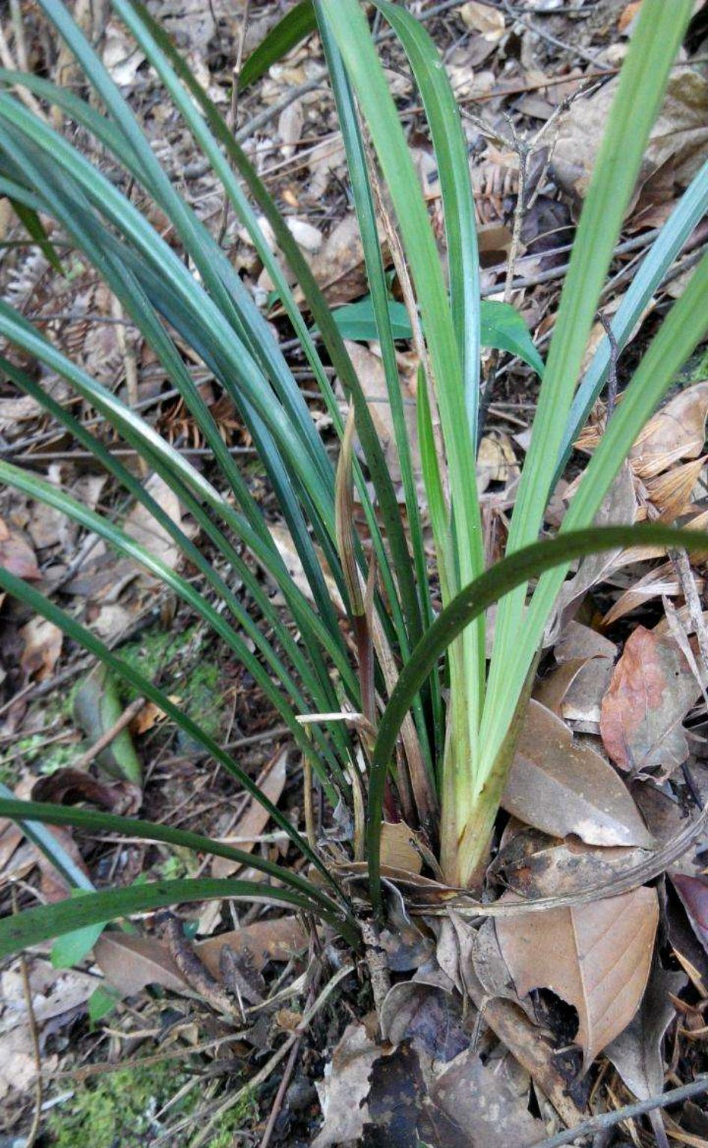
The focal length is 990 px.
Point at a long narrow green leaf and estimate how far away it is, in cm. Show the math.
Position in the image: (392, 378)
Edges: (318, 16), (427, 763)
Size in the image = sqrt((427 - 318)**2 + (763 - 16)**2) = 755 px
Physical size ~ 27.0 cm
Distance from the camera = focal length * physical size / size in the image = 990 * 27.0 / 755 = 35.4 cm
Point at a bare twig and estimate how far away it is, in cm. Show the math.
Position in the image: (610, 366)
Edges: (600, 311), (606, 425)
Size in the image = sqrt((606 - 600)**2 + (425 - 311)**2) = 114 px
Physical size ~ 4.2 cm
Distance from the camera = focal length * physical size / size in the image = 990 * 4.2 / 114 = 36.5 cm
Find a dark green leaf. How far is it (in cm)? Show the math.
Position in the image: (38, 233)
Edges: (16, 200), (62, 274)
Size in the image = sqrt((62 - 16)**2 + (274 - 200)**2) = 87 px
Physical size ~ 3.8 cm
Distance from the camera = focal length * physical size / size in the image = 990 * 3.8 / 87 = 43.2 cm
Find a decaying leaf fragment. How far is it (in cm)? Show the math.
Position in the image: (587, 958)
Edges: (498, 938), (647, 975)
Size in the image = sqrt((647 - 498)**2 + (975 - 938)**2) = 154 px
Physical size ~ 5.4 cm
Distance from the camera = focal length * physical size / size in the image = 990 * 5.4 / 154 = 34.7 cm
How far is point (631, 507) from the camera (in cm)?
40.8
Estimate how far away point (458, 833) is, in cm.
34.3
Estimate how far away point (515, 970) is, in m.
0.35
